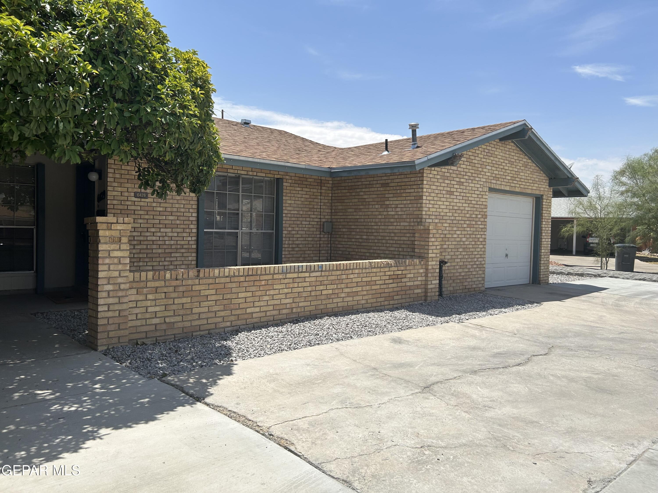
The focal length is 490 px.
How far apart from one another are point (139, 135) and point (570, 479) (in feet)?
17.4

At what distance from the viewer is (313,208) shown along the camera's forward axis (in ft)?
39.4

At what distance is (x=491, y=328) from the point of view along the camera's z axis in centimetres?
824

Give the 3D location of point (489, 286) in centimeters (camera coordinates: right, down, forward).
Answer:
(421, 105, 1278)

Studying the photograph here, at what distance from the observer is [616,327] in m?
8.63

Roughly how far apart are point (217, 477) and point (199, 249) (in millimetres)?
6904

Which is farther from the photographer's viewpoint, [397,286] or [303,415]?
[397,286]

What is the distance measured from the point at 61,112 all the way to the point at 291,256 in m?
7.25

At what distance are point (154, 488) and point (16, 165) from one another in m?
9.68

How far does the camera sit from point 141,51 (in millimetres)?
5730

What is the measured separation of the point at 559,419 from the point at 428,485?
186 centimetres

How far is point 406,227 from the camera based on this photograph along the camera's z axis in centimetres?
1071

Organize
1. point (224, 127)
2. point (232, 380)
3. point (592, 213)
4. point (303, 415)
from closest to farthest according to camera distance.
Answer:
point (303, 415) → point (232, 380) → point (224, 127) → point (592, 213)

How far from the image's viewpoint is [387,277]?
30.8 feet

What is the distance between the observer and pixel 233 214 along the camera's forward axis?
34.7ft

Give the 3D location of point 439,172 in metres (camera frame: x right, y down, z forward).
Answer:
(2.46, -1.64, 10.78)

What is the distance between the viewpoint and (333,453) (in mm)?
3641

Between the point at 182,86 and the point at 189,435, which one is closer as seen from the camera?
the point at 189,435

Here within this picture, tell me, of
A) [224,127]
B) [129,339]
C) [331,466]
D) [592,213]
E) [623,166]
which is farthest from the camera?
[623,166]

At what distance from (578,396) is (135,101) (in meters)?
5.84

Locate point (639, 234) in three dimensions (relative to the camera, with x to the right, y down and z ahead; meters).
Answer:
(17.30, -0.65, 27.03)

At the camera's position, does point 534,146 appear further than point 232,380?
Yes

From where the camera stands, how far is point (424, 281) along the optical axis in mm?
10219
